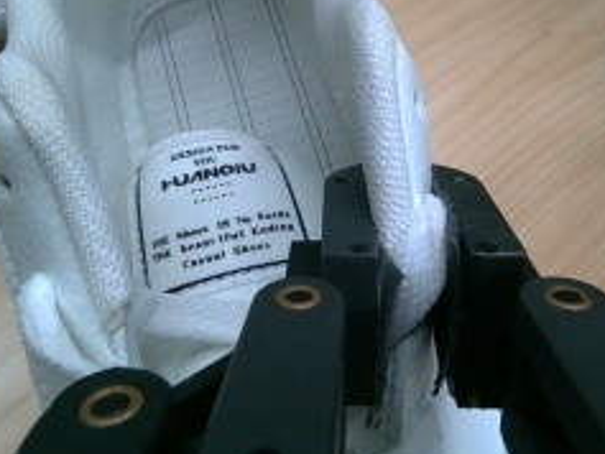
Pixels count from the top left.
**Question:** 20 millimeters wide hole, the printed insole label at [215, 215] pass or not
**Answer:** no

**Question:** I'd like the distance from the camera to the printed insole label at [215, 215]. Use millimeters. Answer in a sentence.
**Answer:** From the viewpoint of this photo, the printed insole label at [215, 215] is 119 millimeters away.

